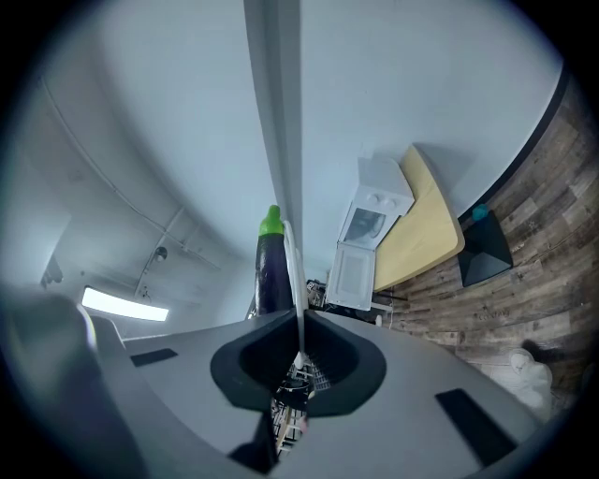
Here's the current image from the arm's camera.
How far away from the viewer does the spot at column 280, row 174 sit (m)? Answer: 1.022 meters
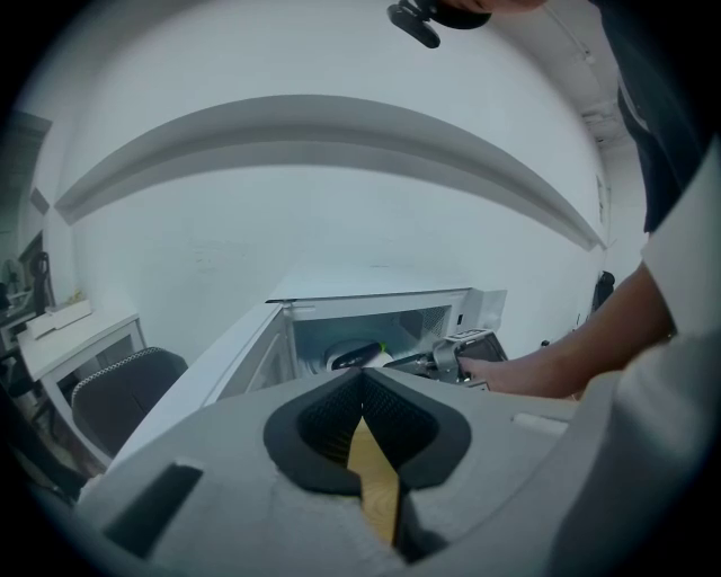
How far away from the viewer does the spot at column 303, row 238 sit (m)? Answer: 0.560 meters
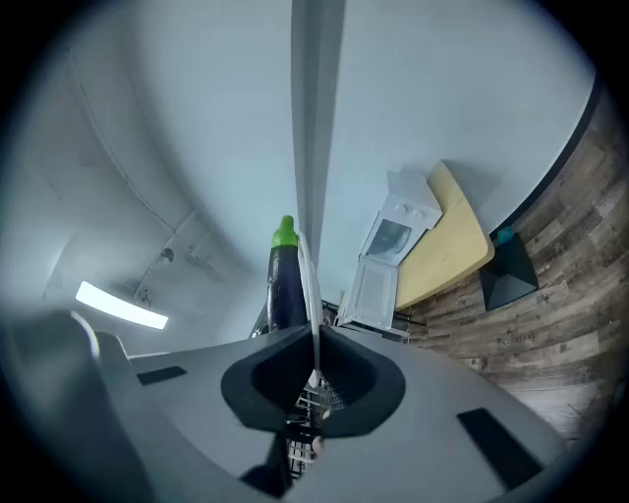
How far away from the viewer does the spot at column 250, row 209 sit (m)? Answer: 1.298 meters
